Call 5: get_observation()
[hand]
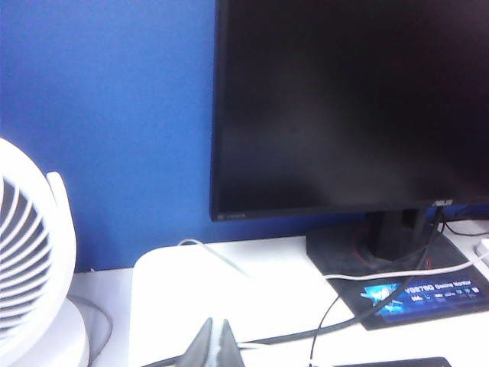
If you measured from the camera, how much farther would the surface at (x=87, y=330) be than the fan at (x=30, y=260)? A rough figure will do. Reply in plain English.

About 0.19 meters further away.

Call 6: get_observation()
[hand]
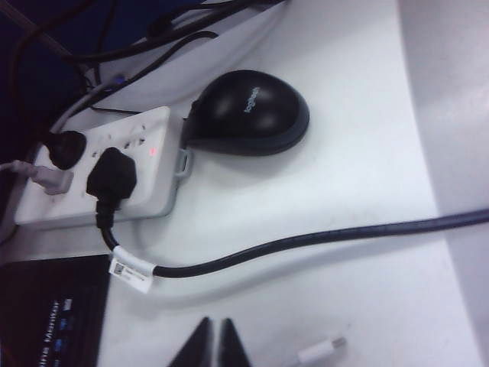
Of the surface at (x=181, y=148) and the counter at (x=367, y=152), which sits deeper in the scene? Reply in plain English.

The surface at (x=181, y=148).

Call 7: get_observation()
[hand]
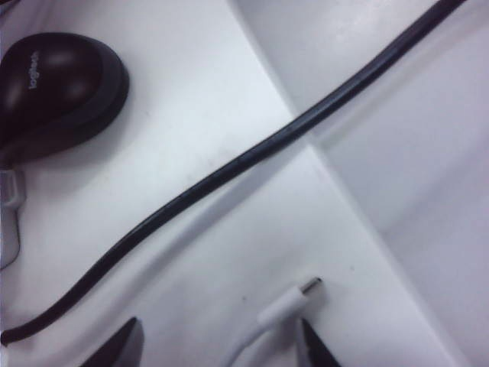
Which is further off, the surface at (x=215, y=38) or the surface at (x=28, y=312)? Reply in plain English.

The surface at (x=28, y=312) is more distant.

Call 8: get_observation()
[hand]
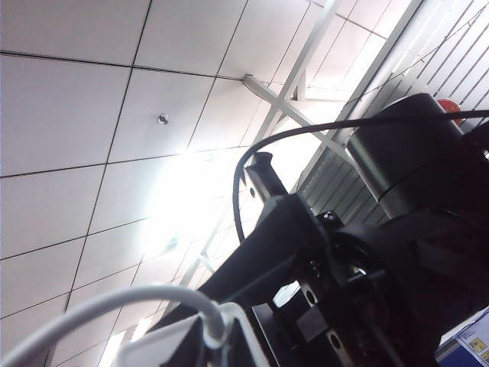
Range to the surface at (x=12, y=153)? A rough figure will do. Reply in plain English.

1.45 meters, roughly.

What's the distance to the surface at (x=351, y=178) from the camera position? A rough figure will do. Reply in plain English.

That's 1.89 meters.

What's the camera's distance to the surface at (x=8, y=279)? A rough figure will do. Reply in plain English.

1.89 meters from the camera.

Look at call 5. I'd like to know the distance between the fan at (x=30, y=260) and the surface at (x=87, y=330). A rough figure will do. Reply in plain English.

Just about 0.23 meters.

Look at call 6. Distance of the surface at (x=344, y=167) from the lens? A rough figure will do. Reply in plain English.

Depth: 0.22 meters.

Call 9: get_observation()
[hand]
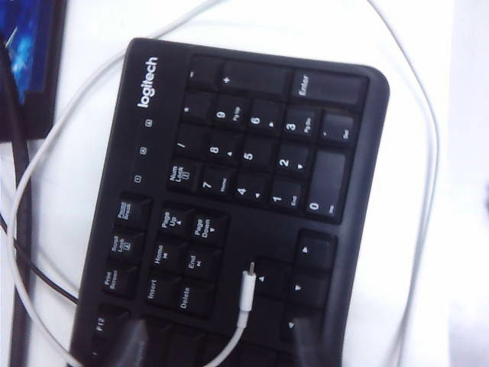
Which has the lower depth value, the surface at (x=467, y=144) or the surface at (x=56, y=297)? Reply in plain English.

The surface at (x=467, y=144), it seems.

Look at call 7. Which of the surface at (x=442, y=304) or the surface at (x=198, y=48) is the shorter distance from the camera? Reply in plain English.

the surface at (x=442, y=304)

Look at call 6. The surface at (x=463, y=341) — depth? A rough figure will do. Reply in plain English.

Close to 0.15 meters.

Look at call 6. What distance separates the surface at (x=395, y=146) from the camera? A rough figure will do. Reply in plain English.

Roughly 0.21 meters from the viewpoint.

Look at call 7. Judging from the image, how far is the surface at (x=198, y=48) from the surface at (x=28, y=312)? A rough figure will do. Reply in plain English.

I'd say 0.17 meters.

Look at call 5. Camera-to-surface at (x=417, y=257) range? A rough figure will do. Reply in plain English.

Roughly 0.55 meters from the viewpoint.

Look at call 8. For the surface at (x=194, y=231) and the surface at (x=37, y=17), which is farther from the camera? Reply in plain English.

The surface at (x=194, y=231).

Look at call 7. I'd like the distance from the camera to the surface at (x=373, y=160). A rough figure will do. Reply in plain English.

Around 0.18 meters.

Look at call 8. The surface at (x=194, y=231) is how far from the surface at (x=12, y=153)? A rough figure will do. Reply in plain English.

Straight line: 1.78 meters.

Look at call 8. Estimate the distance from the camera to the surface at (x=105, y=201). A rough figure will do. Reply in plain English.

The depth is 2.02 meters.

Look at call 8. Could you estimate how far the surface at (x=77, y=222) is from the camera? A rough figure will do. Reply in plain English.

Around 1.97 meters.

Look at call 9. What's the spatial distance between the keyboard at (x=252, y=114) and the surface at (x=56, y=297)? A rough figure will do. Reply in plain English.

It's about 0.17 meters.

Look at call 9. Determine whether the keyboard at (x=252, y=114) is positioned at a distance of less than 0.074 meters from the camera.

No

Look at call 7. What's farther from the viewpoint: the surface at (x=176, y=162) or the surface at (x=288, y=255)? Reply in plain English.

The surface at (x=176, y=162).

